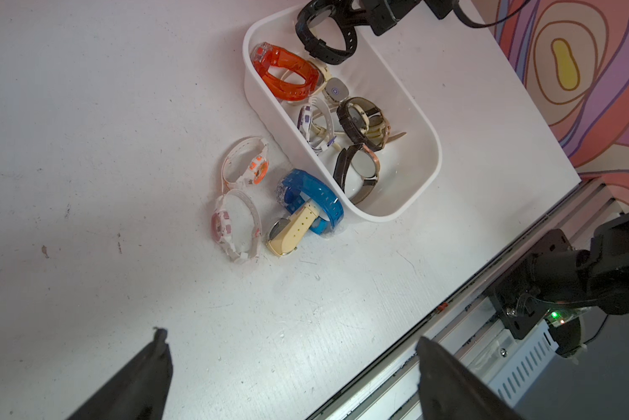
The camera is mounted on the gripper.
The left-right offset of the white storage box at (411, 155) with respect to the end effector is 166 millimetres to the right.
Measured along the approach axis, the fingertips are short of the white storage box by 305 millimetres.
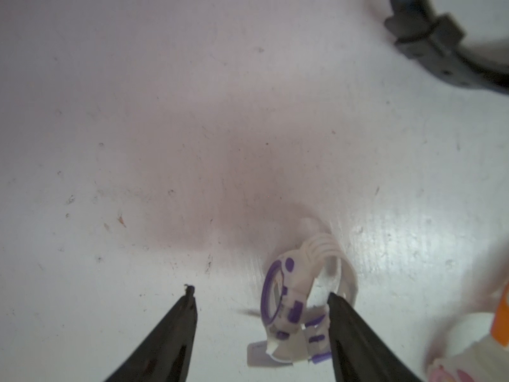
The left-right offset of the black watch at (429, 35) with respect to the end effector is 50 millimetres to the right.
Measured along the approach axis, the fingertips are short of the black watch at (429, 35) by 13 millimetres.
